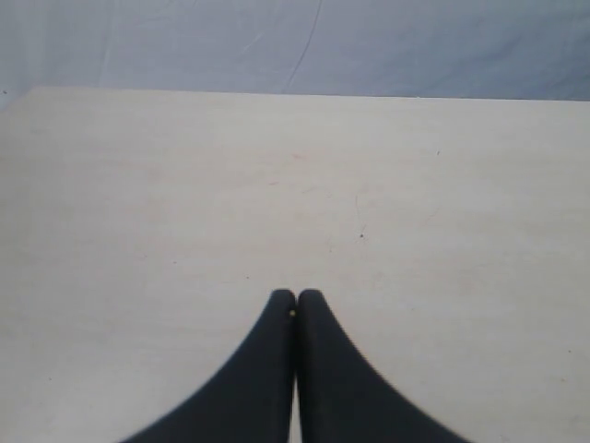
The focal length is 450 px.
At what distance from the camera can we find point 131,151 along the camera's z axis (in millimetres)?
533

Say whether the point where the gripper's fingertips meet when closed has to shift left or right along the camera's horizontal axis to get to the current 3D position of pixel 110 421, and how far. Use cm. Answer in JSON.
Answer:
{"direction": "left", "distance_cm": 11.0}

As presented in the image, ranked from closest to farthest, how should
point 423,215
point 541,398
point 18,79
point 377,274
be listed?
point 541,398 → point 377,274 → point 423,215 → point 18,79

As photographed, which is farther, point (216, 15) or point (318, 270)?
point (216, 15)

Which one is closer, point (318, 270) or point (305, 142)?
point (318, 270)

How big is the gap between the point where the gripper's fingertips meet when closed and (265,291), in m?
0.240

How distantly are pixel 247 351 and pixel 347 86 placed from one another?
765mm

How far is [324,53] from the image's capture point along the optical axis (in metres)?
0.780

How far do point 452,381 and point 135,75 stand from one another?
707 millimetres

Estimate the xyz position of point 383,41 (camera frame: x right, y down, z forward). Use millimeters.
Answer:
(151, -268, 769)

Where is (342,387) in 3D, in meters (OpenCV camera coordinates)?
(0.008, 0.030, 0.073)

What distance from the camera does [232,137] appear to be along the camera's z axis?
566 mm

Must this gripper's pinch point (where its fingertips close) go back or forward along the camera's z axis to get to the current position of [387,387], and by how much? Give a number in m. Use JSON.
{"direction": "back", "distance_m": 0.045}

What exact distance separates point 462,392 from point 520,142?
37.5 cm

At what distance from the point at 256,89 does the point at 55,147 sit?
37.0 centimetres

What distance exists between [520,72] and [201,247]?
0.667 metres

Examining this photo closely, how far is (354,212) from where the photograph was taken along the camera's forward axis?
440mm

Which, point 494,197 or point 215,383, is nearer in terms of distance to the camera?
point 215,383

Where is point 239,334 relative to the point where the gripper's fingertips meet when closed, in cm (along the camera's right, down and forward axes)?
(-4.0, 6.2, 20.2)

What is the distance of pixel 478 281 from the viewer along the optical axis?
36.7 centimetres

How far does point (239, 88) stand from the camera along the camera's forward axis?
2.649 ft

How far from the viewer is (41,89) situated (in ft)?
2.244

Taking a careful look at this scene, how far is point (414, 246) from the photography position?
0.400 metres

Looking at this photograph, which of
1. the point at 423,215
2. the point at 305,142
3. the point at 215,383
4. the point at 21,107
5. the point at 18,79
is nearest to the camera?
the point at 215,383

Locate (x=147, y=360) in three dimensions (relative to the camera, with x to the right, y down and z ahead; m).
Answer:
(-0.098, 0.106, 0.305)

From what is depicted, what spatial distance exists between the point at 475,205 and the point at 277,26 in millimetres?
475

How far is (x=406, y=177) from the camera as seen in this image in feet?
1.616
